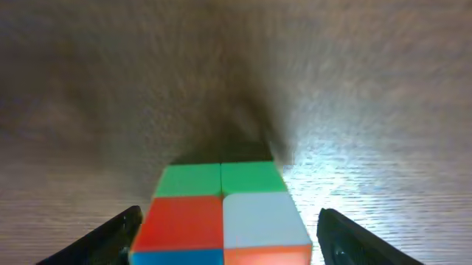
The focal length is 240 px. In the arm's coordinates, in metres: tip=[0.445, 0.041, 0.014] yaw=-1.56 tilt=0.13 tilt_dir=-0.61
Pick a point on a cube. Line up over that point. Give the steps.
Cube: at (220, 213)
Going straight down, the gripper lands at: (230, 190)
Error right in the image ~ -0.005 m
Error up in the image ~ 0.015 m (measured in the arm's xy plane; from this camera angle, the point appears below the landing spot)
Image right, in the arm's axes = (cos(yaw), sin(yaw)) = (cos(-1.56), sin(-1.56)) = (0.011, -1.000)
Image up, in the arm's axes = (-sin(yaw), cos(yaw)) = (1.000, 0.011)
Move = error right * image right + error up * image up = -0.005 * (0.011, -1.000) + 0.015 * (1.000, 0.011) = (0.015, 0.005) m
Goal = tip + move = (0.445, 0.041) + (0.015, 0.005) = (0.460, 0.046) m
Distance to move = sqrt(0.015**2 + 0.005**2) = 0.016 m
Lined up before moving (within 0.02 m)? 0.016 < 0.02, so yes
